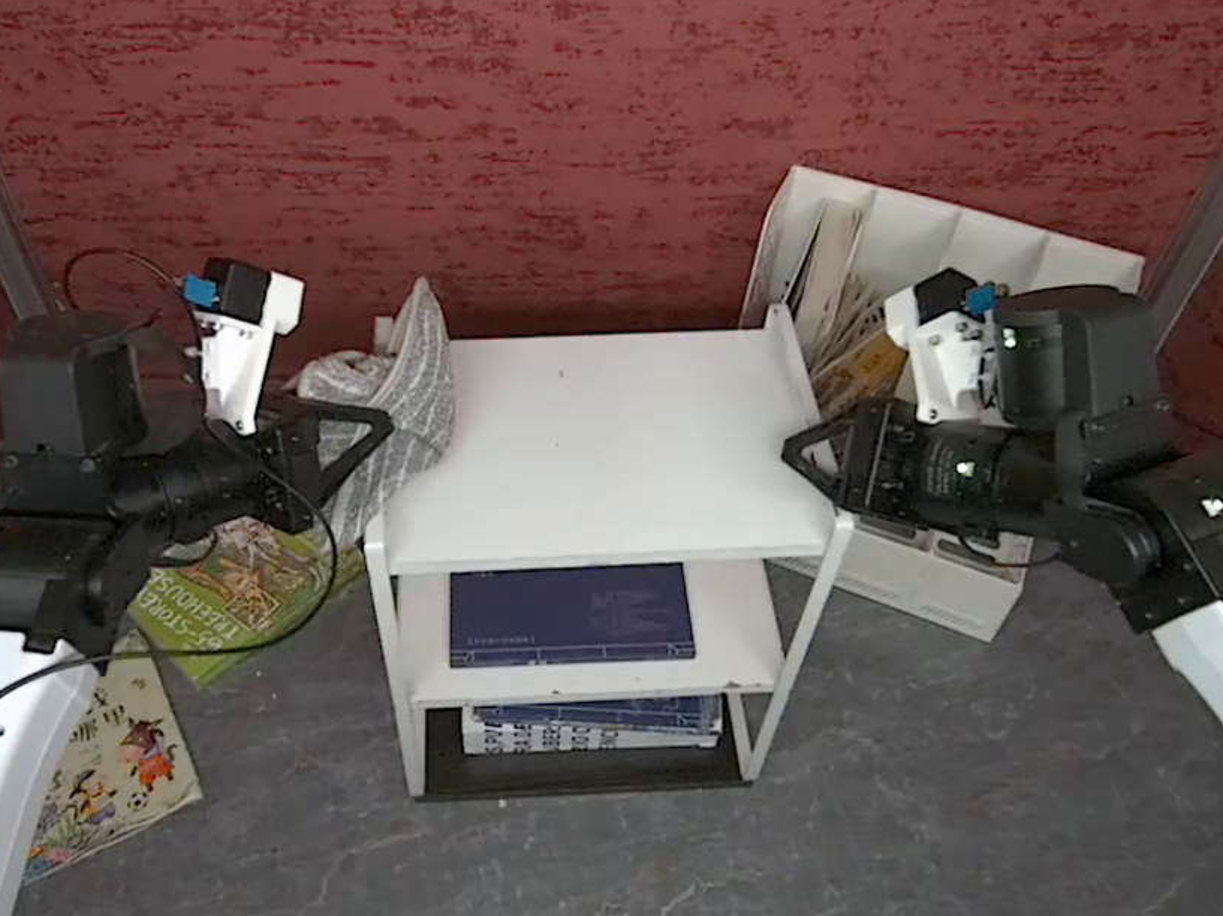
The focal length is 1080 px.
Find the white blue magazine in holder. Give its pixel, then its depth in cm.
(813, 223), 103.8 cm
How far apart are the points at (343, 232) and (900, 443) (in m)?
0.69
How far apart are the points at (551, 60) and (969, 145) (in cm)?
41.0
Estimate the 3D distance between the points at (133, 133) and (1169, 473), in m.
0.92
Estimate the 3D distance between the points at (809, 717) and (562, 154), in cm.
57.5
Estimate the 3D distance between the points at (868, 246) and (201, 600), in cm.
72.6
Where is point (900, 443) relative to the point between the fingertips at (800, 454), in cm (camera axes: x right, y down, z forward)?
3.2, -0.3, -10.0
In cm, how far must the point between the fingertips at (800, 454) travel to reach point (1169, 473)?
24.9
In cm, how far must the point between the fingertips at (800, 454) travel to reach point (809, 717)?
37.0
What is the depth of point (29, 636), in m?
0.46
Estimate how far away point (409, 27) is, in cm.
94.4
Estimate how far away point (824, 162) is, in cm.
104.9
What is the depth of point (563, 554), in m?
0.66
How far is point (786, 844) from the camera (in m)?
0.90
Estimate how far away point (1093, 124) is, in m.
1.01
